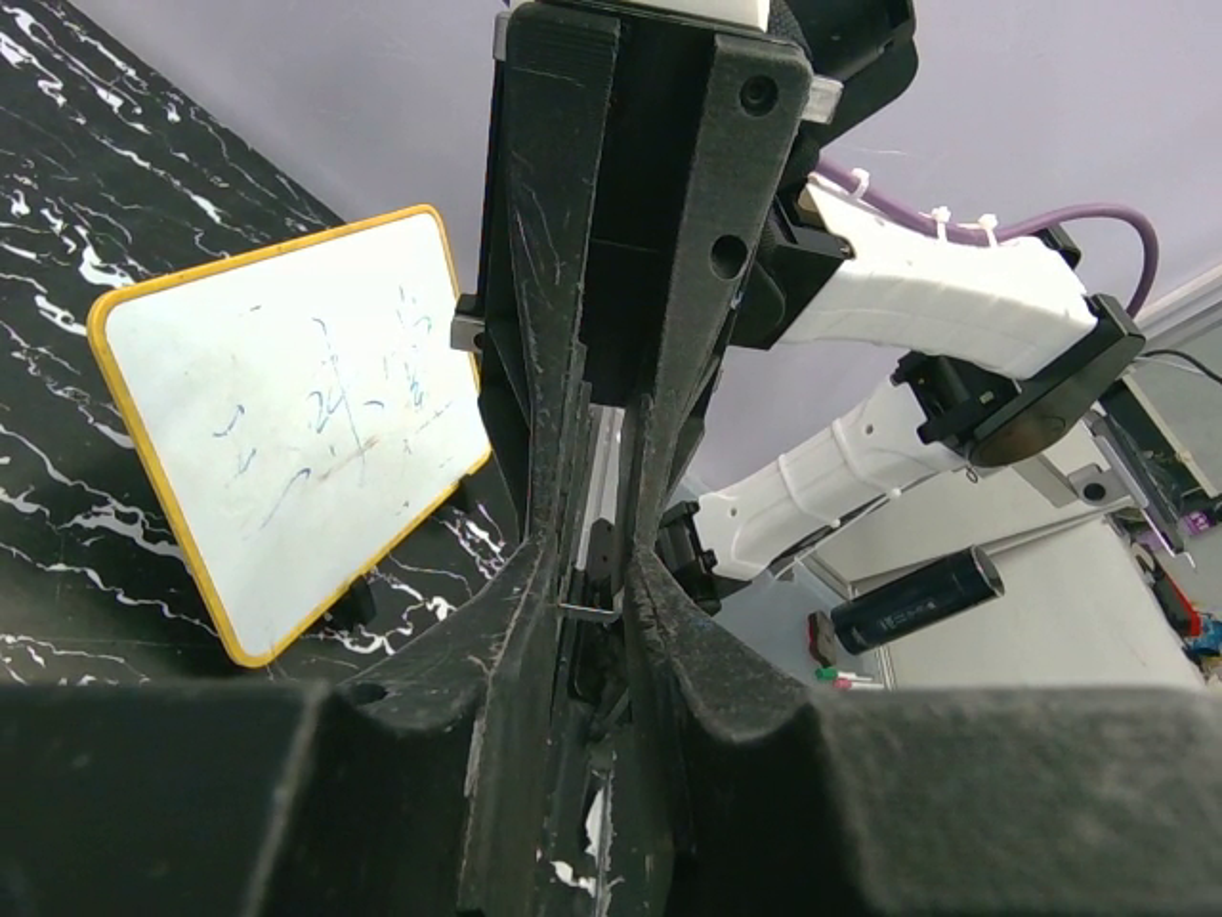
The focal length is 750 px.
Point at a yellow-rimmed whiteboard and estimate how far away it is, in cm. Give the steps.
Pixel: (294, 392)
Edge pixels: (257, 253), (350, 584)
Span in the image = sqrt((350 - 257)^2 + (584 - 253)^2) = 344 px
Real span ≈ 20.8 cm
Depth = focal length * real span / span in the image = 750 * 20.8 / 344 = 45.3 cm
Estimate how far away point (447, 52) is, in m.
0.647
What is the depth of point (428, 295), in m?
0.558
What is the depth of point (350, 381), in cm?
48.1
